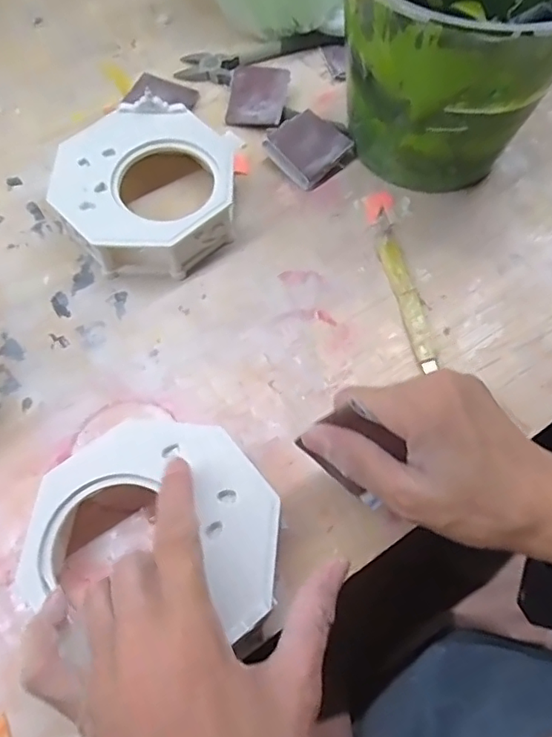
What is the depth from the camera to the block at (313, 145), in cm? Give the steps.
Opposite edges: (267, 130), (320, 182)
True span parallel to the image plane: about 5.3 cm
Span in the image = sqrt((320 - 267)^2 + (182 - 130)^2) = 74 px
Focal length: about 550 px
Depth = focal length * true span / span in the image = 550 * 5.3 / 74 = 39.4 cm
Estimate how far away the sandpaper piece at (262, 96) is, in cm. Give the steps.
Opposite edges: (229, 96), (286, 96)
True span parallel to the image plane: about 4.3 cm
Span in the image = 286 - 229 = 57 px
Depth = focal length * true span / span in the image = 550 * 4.3 / 57 = 41.5 cm
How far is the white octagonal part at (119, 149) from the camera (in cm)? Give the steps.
Opposite edges: (47, 190), (234, 190)
True span parallel to the image plane: about 12.6 cm
Span in the image = 234 - 47 = 187 px
Depth = focal length * true span / span in the image = 550 * 12.6 / 187 = 37.1 cm
